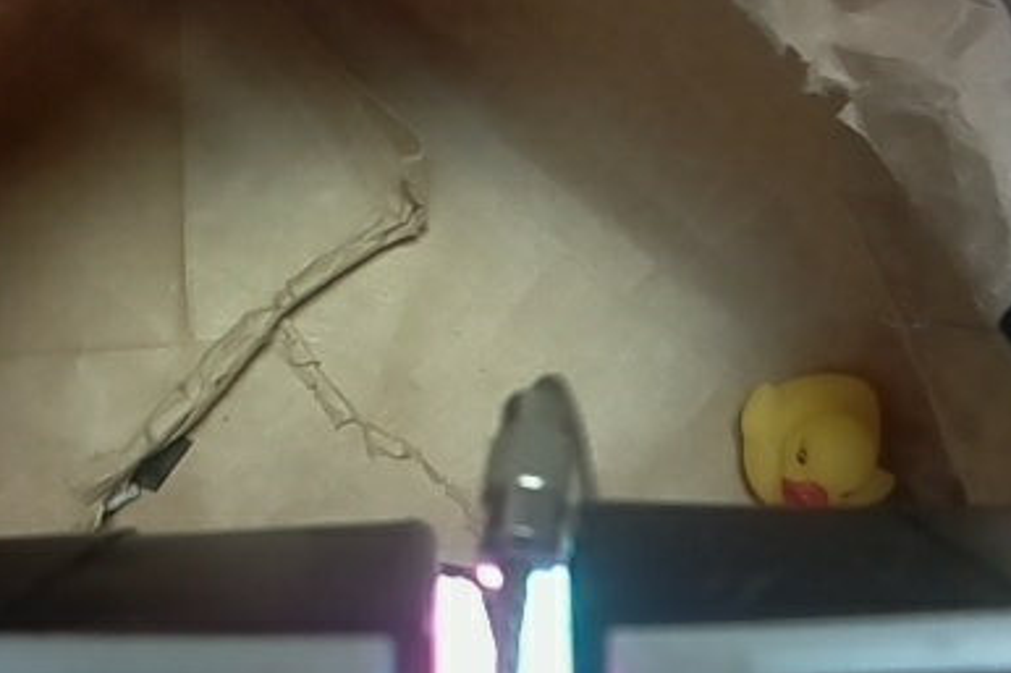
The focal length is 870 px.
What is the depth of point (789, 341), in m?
0.205
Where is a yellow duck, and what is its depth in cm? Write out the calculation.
Position in the image: (808, 428)
Endpoints: (745, 441), (878, 441)
Apparent span = 878 - 745 = 133 px
Actual span ≈ 3.2 cm
Depth = focal length · actual span / apparent span = 870 · 3.2 / 133 = 20.9 cm
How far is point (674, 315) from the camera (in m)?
0.207
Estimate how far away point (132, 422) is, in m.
0.189
